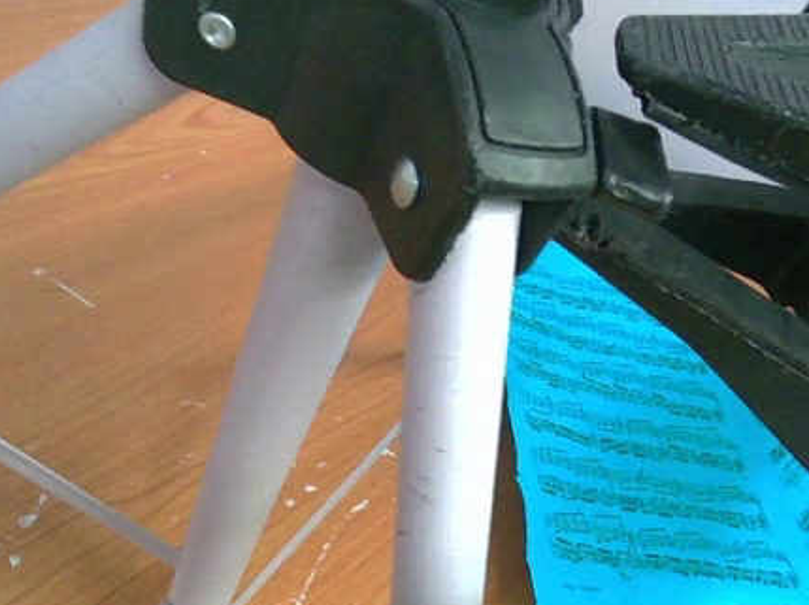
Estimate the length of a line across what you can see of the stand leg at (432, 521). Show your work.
True size: about 1.2 cm
Endpoints: (399, 518), (489, 527)
Size in pixels = sqrt((489 - 399)^2 + (527 - 518)^2) = 90 px
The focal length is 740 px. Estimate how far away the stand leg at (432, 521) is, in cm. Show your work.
Distance from the camera = focal length * true size / size in pixels = 740 * 1.2 / 90 = 9.9 cm
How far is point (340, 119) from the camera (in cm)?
9.3
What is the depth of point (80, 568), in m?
0.277
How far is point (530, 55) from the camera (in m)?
0.084
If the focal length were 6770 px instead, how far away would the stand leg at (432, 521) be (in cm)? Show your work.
Distance from the camera = focal length * true size / size in pixels = 6770 * 1.2 / 90 = 90.3 cm
